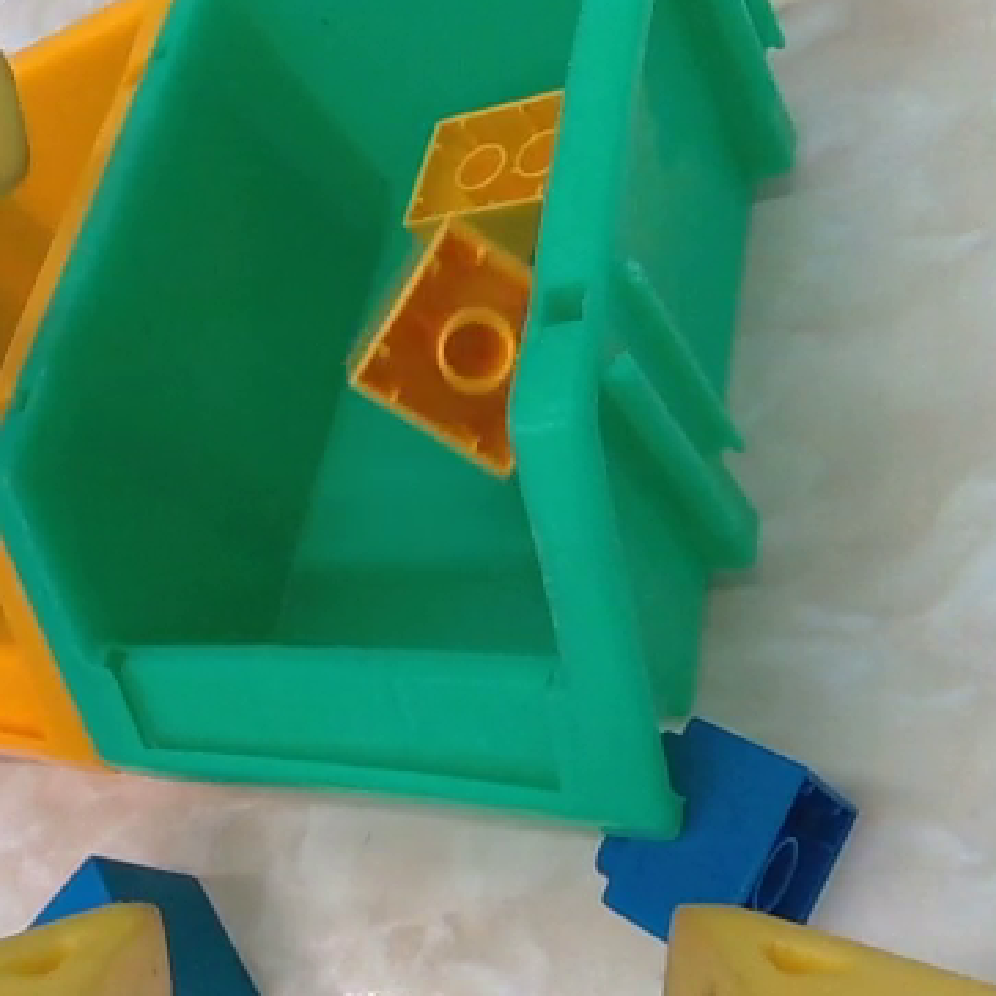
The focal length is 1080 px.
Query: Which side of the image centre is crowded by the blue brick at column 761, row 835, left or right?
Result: right
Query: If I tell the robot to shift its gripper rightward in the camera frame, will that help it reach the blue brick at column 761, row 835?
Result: yes
